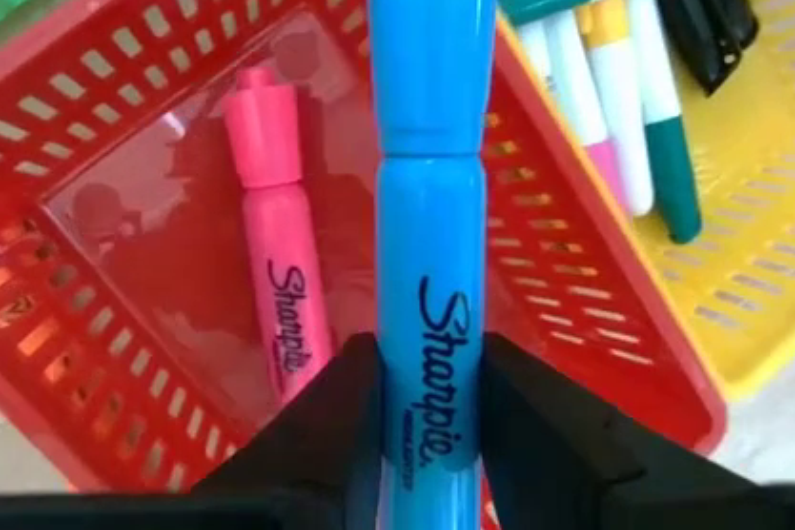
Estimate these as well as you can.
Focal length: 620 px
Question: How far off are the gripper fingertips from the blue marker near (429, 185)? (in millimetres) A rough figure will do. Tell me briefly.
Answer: 40mm away.

